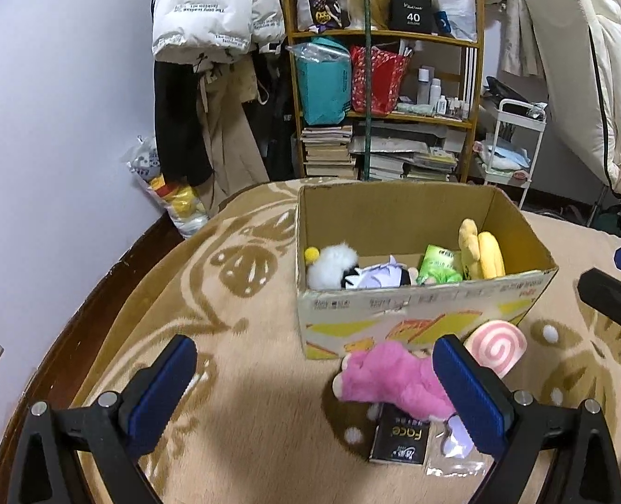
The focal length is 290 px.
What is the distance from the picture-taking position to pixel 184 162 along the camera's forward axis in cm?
91.7

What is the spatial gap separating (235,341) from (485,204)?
343 millimetres

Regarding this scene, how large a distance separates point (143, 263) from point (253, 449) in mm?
1120

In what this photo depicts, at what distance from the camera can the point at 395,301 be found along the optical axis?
200 millimetres

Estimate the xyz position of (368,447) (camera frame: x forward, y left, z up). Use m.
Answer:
(0.204, -0.050, -0.170)

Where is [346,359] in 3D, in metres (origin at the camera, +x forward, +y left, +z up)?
(0.248, -0.033, -0.098)

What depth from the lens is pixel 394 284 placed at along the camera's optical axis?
0.262 meters

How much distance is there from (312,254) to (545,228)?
0.469 metres

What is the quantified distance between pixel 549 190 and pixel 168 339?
1751 millimetres

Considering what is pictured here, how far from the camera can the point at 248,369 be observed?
0.271m

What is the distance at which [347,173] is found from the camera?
3.708ft

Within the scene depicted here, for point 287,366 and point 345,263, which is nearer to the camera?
point 287,366

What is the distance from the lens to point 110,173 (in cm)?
86.2

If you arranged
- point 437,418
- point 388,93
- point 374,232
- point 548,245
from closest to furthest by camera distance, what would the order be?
point 437,418 < point 374,232 < point 548,245 < point 388,93

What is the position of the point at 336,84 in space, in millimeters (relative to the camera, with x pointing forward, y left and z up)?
(870, -88, 582)

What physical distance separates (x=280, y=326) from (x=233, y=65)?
0.978 meters

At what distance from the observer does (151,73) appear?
87.8 centimetres

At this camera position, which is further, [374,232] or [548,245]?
[548,245]

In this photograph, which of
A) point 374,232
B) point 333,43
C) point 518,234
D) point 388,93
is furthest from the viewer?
point 388,93

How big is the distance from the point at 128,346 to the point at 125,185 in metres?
0.891

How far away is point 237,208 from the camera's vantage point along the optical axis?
1.797ft

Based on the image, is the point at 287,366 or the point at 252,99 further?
the point at 252,99

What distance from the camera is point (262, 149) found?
1092 millimetres
